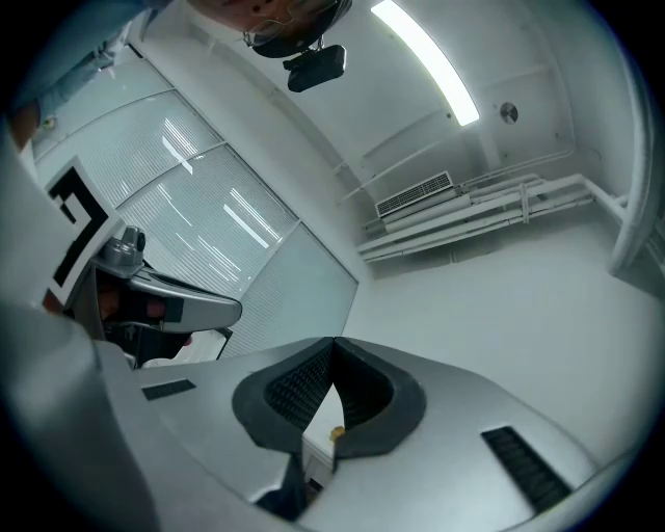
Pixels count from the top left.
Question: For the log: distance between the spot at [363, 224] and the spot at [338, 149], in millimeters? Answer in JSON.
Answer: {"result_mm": 1134}

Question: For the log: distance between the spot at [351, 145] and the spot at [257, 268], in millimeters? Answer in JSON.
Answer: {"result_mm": 1835}

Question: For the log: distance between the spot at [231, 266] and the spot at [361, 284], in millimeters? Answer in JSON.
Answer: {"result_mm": 1501}

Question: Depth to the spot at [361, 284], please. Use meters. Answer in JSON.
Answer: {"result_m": 2.01}

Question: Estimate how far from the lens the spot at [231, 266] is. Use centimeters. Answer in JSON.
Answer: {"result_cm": 102}

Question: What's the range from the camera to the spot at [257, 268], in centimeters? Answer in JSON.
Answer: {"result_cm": 115}

